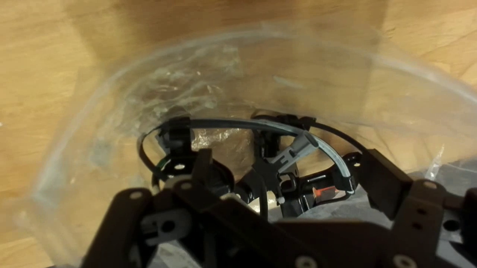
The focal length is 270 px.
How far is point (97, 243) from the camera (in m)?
0.082
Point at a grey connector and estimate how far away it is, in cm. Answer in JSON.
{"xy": [303, 145], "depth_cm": 22.3}
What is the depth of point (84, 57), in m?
0.187
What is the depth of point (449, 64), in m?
0.235
